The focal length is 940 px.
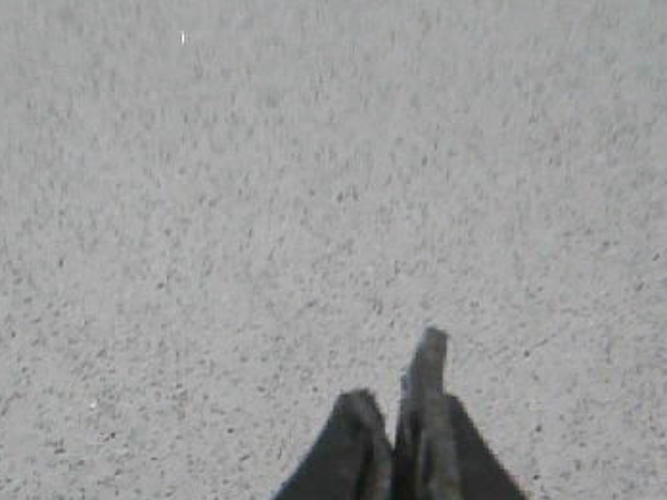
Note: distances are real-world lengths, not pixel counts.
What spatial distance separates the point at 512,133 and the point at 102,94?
21.3 centimetres

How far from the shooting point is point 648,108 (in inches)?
17.79

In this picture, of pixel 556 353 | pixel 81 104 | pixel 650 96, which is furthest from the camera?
pixel 81 104

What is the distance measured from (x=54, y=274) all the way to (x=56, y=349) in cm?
4.0

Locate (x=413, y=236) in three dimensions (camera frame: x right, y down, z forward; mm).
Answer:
(36, -6, 421)

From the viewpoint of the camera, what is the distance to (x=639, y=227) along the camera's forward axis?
1.343 ft

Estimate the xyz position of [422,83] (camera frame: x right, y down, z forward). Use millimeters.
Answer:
(46, -86, 480)

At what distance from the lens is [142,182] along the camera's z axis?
460 millimetres

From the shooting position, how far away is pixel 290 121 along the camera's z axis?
47.4 centimetres

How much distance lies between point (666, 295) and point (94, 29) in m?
0.339

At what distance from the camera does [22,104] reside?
50.2 centimetres

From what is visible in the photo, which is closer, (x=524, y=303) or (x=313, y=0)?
(x=524, y=303)

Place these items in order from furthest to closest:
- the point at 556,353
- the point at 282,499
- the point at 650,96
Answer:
the point at 650,96, the point at 556,353, the point at 282,499

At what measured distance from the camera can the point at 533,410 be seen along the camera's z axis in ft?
1.190

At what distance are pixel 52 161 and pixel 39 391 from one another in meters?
0.129

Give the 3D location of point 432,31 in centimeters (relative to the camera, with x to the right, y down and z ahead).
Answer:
(5.3, -11.7, 50.2)

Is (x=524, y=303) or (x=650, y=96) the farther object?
(x=650, y=96)

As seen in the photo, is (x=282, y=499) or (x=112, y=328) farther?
(x=112, y=328)

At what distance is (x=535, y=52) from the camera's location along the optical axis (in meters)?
0.485

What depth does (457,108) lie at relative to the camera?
0.466 meters

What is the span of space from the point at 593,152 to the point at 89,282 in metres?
0.239

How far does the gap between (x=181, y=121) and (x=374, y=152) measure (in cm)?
10.2

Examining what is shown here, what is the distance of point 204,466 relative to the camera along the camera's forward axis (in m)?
0.366
